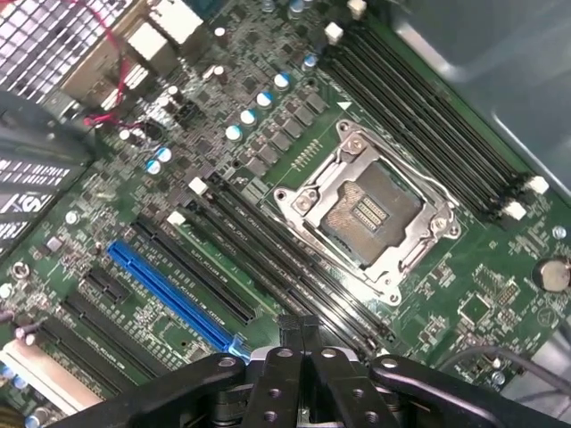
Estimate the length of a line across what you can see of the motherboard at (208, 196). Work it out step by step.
Real span ~ 29.2 cm
Opposite edges: (38, 221), (514, 153)
Apparent span = sqrt((514 - 38)**2 + (221 - 153)**2) = 481 px
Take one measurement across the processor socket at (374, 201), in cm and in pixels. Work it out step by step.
Real span ~ 7.6 cm
Opposite edges: (330, 259), (407, 161)
Apparent span = sqrt((407 - 330)**2 + (259 - 161)**2) = 125 px
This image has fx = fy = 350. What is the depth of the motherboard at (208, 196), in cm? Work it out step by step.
Distance = focal length * real span / apparent span = 350 * 29.2 / 481 = 21.2 cm
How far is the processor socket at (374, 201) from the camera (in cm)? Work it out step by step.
Distance = focal length * real span / apparent span = 350 * 7.6 / 125 = 21.3 cm
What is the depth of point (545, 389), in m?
0.22
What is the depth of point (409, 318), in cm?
22.0
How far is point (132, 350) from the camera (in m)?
0.21
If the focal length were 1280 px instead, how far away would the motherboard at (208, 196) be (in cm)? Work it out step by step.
Distance = focal length * real span / apparent span = 1280 * 29.2 / 481 = 77.7 cm
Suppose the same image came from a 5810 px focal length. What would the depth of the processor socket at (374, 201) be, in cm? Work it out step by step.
Distance = focal length * real span / apparent span = 5810 * 7.6 / 125 = 353.2 cm
